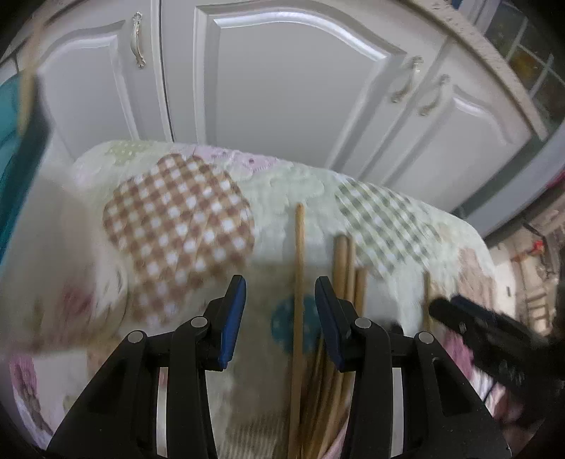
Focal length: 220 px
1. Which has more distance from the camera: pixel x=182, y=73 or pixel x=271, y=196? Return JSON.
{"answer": "pixel x=182, y=73"}
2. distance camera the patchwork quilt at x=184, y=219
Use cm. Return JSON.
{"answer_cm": 15.2}
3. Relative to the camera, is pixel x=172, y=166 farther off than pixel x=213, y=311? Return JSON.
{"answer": true}
